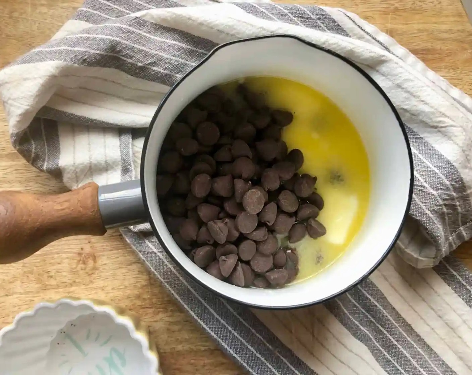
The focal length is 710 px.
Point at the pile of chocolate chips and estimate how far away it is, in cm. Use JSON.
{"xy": [236, 189], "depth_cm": 41.3}
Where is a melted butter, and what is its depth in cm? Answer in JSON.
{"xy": [325, 164], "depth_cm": 43.6}
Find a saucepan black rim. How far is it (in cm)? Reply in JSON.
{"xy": [380, 92], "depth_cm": 38.5}
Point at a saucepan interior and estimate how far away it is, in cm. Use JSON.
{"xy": [356, 109], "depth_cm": 42.0}
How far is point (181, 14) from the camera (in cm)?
42.4
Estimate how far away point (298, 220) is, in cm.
43.2
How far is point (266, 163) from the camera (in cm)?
42.9
